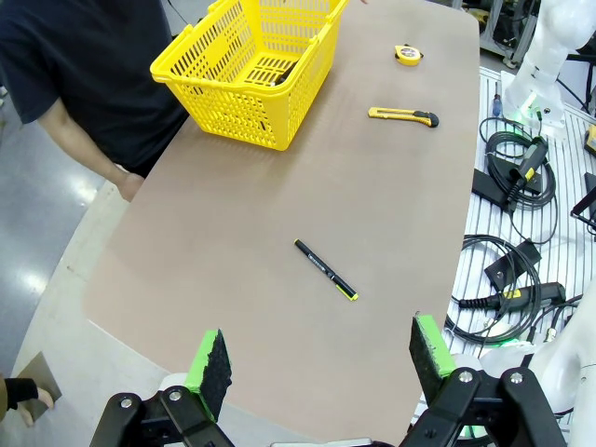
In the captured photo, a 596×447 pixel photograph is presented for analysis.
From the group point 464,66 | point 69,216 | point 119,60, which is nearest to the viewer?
point 119,60

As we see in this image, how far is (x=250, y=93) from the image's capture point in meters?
0.446

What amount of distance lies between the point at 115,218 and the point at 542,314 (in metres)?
1.838

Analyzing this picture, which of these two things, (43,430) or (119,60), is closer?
(119,60)

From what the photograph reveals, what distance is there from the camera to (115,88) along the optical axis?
0.628m

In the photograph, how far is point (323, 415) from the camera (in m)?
0.426

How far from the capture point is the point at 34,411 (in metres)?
1.177

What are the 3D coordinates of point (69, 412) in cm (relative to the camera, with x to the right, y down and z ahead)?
(-110.9, 90.6, 119.1)

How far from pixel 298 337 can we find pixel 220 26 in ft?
1.986

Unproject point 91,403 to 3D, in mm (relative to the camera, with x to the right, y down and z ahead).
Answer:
(-959, 830, 1213)

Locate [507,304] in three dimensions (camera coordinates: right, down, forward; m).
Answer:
(0.418, 0.157, 0.568)

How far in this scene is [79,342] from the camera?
4.413 ft

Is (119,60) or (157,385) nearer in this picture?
(119,60)

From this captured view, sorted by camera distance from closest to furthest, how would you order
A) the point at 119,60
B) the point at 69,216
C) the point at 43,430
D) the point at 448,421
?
the point at 448,421 < the point at 119,60 < the point at 43,430 < the point at 69,216

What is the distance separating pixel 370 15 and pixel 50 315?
1960 mm

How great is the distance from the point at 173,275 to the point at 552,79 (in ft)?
3.393

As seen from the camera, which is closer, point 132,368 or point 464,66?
point 464,66

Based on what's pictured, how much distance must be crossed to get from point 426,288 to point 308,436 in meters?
0.286

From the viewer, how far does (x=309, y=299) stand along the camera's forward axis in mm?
502

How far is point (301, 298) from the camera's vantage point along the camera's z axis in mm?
503

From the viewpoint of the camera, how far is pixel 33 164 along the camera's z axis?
77.22 inches

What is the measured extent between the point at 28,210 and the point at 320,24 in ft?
7.306

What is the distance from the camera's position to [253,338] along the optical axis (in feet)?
1.583
